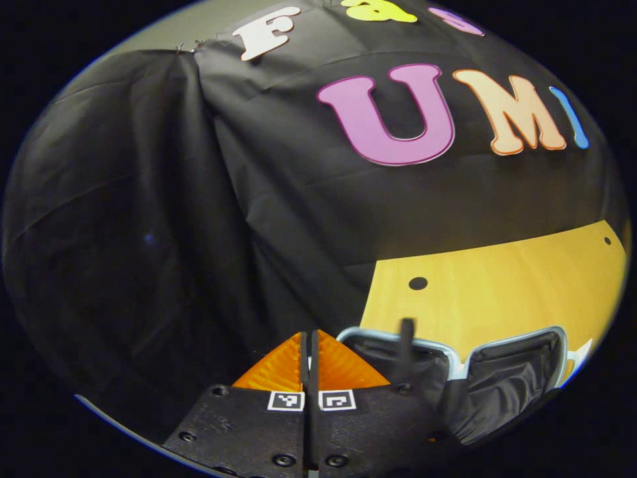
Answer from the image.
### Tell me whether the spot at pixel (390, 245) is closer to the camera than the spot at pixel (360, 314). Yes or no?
yes

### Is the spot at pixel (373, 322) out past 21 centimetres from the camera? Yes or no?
yes

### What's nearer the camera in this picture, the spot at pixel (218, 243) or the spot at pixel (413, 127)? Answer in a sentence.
Pretty sure it's the spot at pixel (413, 127).

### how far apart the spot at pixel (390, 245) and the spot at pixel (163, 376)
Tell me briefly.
79 centimetres or so.

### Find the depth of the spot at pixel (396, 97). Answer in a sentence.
I'd estimate 38 centimetres.

